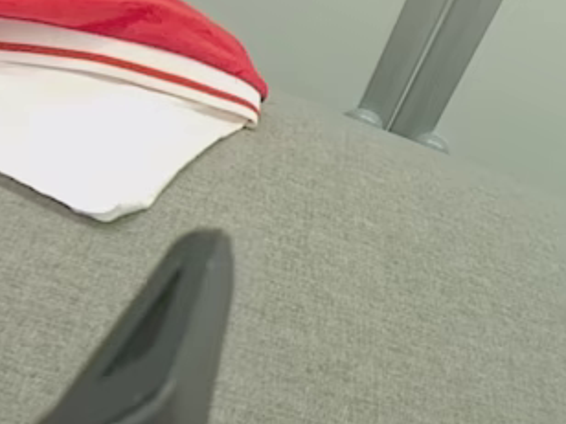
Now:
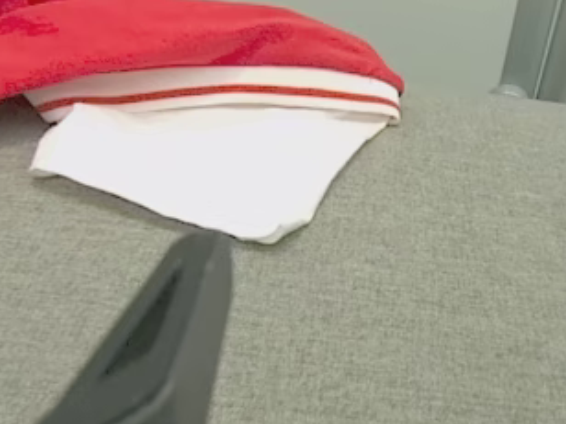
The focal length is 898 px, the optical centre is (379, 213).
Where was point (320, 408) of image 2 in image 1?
hidden
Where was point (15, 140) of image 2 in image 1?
out of view
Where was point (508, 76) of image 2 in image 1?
[366, 102]
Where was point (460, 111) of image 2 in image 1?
[316, 128]
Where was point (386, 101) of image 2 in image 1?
[247, 104]
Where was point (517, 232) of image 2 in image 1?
[348, 255]
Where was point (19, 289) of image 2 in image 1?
out of view
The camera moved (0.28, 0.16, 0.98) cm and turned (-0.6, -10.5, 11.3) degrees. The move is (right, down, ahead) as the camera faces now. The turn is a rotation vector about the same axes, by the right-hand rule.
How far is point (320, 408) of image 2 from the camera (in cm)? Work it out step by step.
Match in image 1: hidden, so can't triangulate
Depth ≈ 24.7 cm
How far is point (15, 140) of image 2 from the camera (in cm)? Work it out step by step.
Match in image 1: out of view, so can't triangulate
Depth ≈ 34.9 cm
